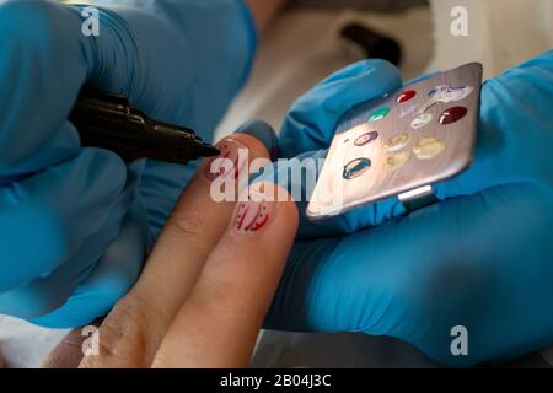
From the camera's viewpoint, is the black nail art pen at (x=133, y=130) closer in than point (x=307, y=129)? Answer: yes
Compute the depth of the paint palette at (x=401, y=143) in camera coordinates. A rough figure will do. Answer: roughly 20 centimeters
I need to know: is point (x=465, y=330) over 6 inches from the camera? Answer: yes
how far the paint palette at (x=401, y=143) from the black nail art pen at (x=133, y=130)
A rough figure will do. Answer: roughly 7 centimeters
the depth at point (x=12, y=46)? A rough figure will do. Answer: roughly 19 centimeters
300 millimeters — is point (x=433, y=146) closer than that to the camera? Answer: yes
